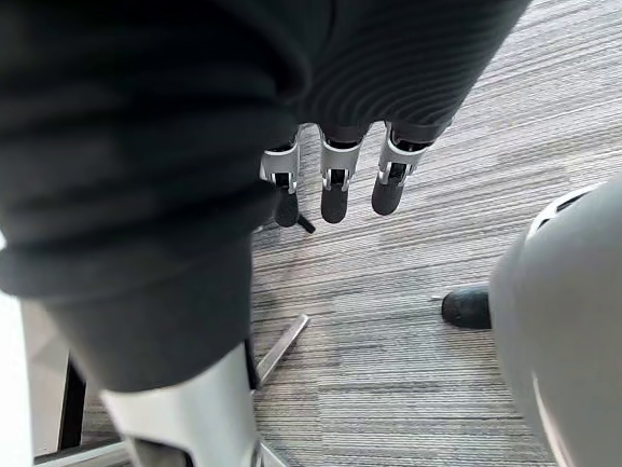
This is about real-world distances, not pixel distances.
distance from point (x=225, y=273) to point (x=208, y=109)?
~0.028 m
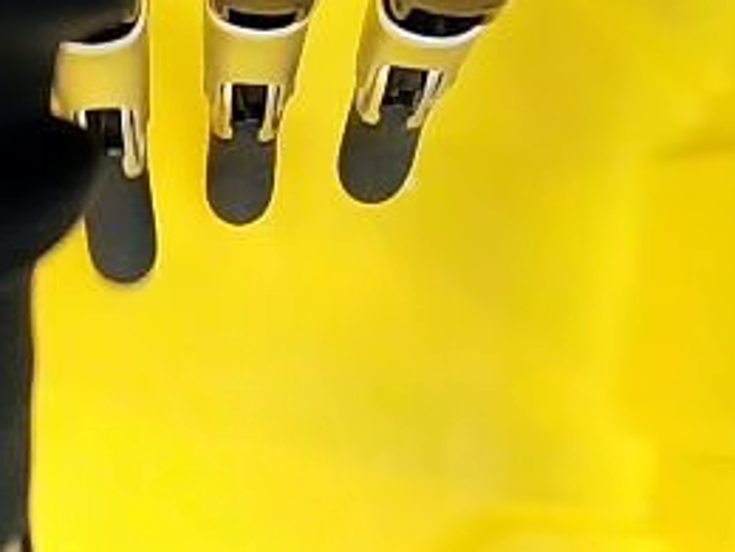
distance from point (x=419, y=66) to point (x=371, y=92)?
~0.012 m
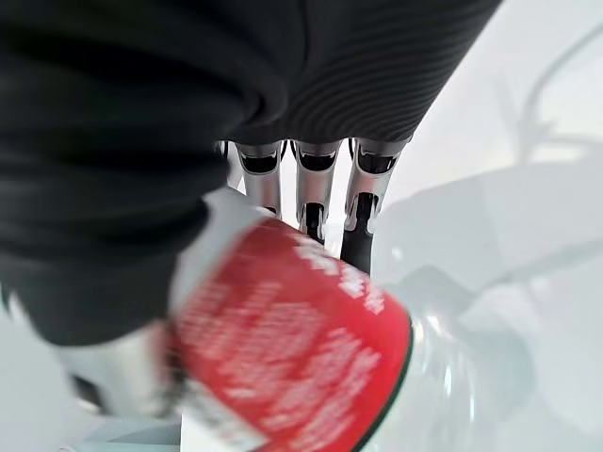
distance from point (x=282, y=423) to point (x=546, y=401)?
~0.159 m
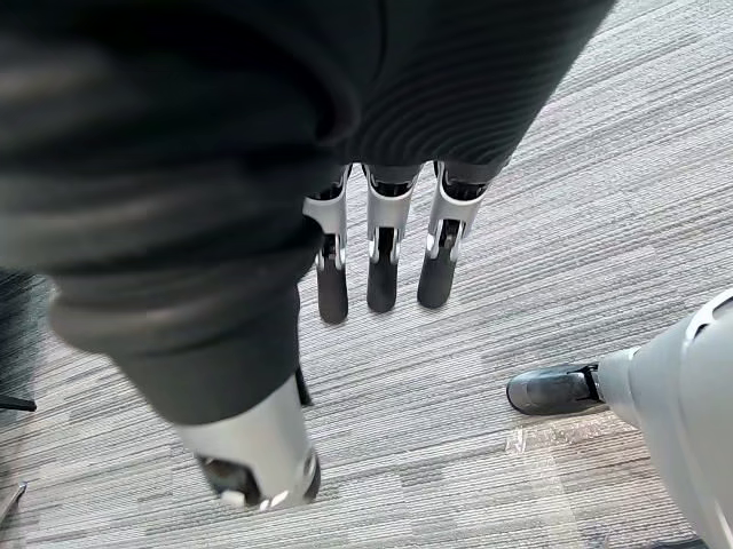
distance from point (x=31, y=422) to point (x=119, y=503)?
~0.427 m
